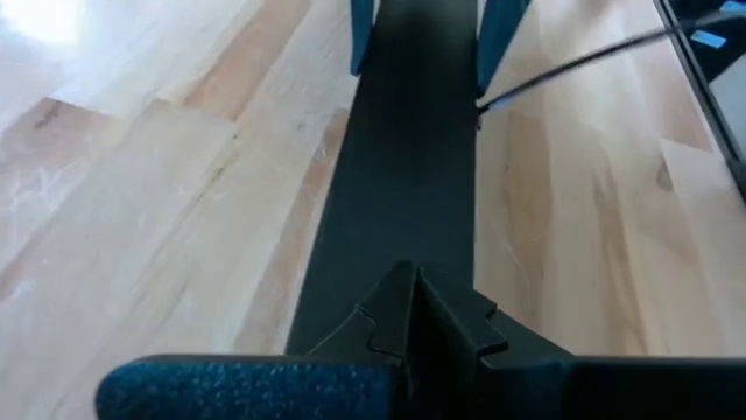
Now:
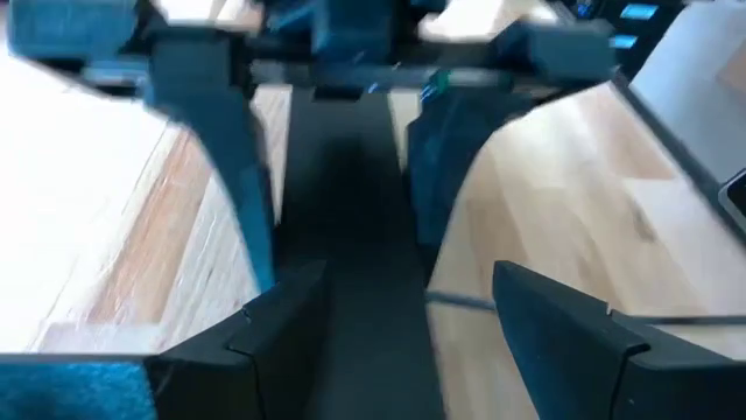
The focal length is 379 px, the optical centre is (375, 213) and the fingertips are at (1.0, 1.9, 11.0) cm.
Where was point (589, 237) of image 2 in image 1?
[610, 173]
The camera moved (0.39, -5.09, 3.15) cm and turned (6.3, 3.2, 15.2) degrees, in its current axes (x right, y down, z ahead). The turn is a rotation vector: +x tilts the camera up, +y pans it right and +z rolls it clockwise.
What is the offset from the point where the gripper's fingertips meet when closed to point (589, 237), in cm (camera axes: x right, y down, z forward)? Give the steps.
Match in image 1: (610, 173)
Lens distortion: small
Corrected for the turn = (610, 173) rotated by (-6.3, -3.2, -15.2) degrees = (567, 160)
Disparity in y = 160 − 237 = -77 px
Pixels from centre = 160 − 213 = -53 px
Depth = (focal length × move down − pixels from centre × move ahead) ÷ disparity = (379 × (-5.09) − (-53) × 3.15) ÷ (-77) = (-1929.11 − (-166.95)) ÷ (-77) = -1762.16 ÷ (-77) = 22.9 cm
Right of the camera = (x − centre x) × depth ÷ focal length = (589 − 375) × 22.9 ÷ 379 = 12.9 cm
Down from the camera = (y − centre y) × depth ÷ focal length = (237 − 213) × 22.9 ÷ 379 = 1.5 cm
Offset = (right, down, depth) − fingertips = (12.9, 1.5, 22.9) − (1.0, 1.9, 11.0) = (11.9, -0.4, 11.9) cm
Between the fingers? no
